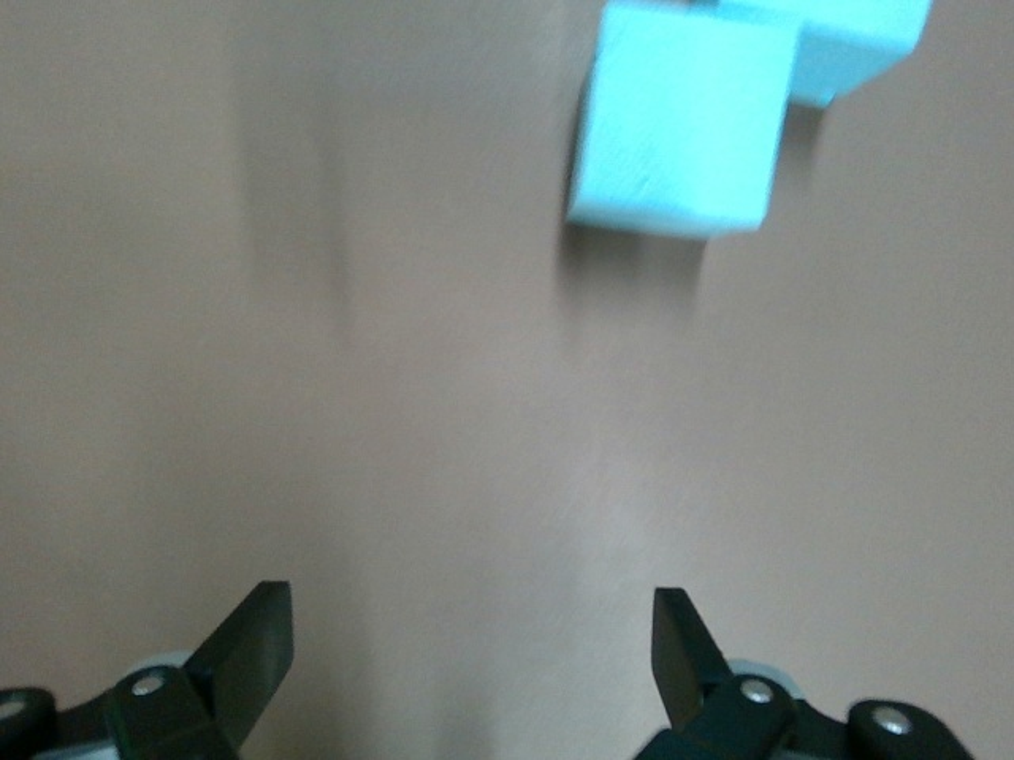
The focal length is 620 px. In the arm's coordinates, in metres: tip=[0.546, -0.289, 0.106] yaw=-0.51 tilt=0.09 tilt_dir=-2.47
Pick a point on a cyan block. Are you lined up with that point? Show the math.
Cyan block: pixel (688, 83)
Going straight down, the gripper lands at: (497, 482)
Error right in the image: about 0.064 m
Error up in the image: about 0.147 m
Image right, in the arm's axes = (cos(yaw), sin(yaw)) = (cos(-0.51), sin(-0.51)) = (0.873, -0.488)
Image up, in the arm's axes = (-sin(yaw), cos(yaw)) = (0.488, 0.873)
Move = error right * image right + error up * image up = 0.064 * (0.873, -0.488) + 0.147 * (0.488, 0.873) = (0.128, 0.097) m
New position = tip + move = (0.546, -0.289) + (0.128, 0.097) = (0.674, -0.192) m
Length of the move = sqrt(0.128^2 + 0.097^2) = 0.161 m
Lined up (within 0.02 m)? 0.161 >= 0.02, so no
